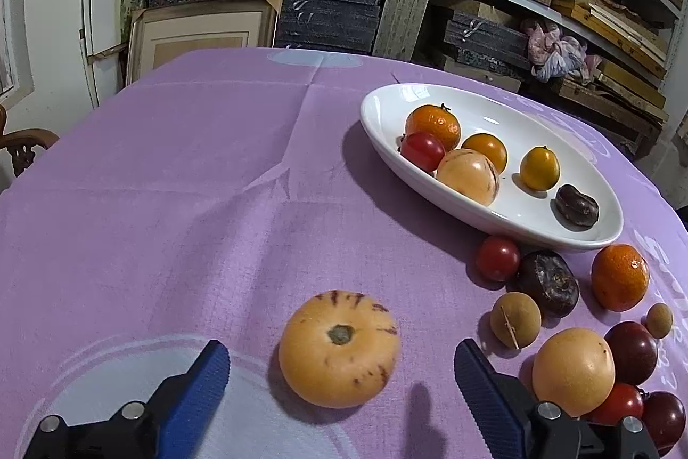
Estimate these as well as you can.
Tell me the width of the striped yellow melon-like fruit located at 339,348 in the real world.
Close to 4.2 cm.
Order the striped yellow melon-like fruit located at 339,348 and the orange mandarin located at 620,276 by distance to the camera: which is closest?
The striped yellow melon-like fruit is closest.
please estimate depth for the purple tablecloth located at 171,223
Estimated at 18.3 cm.
